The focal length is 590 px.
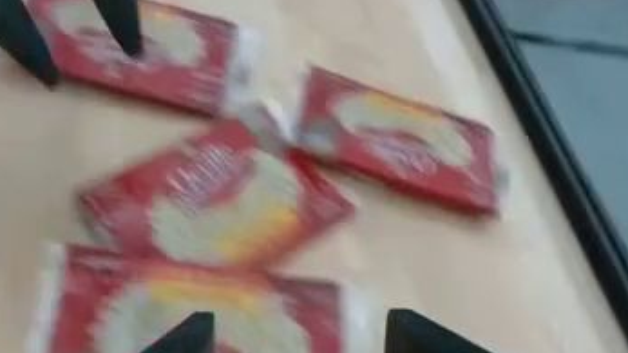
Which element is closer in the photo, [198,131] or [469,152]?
[198,131]

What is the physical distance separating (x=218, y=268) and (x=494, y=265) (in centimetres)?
21.1

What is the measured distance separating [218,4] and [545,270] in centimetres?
33.9

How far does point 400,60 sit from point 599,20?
8.537ft

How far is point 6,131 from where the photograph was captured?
0.360 m

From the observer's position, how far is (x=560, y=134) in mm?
539

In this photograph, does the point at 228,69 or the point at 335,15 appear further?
the point at 335,15

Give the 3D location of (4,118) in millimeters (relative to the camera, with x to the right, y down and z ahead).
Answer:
(-201, -38, 366)

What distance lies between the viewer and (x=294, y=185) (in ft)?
1.318

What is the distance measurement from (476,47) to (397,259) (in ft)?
0.950

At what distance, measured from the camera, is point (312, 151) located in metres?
0.427

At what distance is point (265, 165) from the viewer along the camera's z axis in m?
0.401

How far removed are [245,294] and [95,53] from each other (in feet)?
0.685

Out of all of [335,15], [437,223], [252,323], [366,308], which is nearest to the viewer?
[252,323]

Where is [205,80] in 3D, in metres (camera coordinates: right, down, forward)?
(-0.081, -0.070, 0.437)

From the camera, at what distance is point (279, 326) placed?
12.58 inches

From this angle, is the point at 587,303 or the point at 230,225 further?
the point at 587,303

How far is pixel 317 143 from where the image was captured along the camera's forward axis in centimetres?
43.1

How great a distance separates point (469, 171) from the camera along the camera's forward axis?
0.468 m

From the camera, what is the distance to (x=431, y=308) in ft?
1.295

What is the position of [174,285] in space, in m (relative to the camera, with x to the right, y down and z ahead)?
(-0.077, 0.060, 0.315)

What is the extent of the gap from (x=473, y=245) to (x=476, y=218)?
0.027 m

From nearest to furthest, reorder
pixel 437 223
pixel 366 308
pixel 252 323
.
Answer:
pixel 252 323 → pixel 366 308 → pixel 437 223
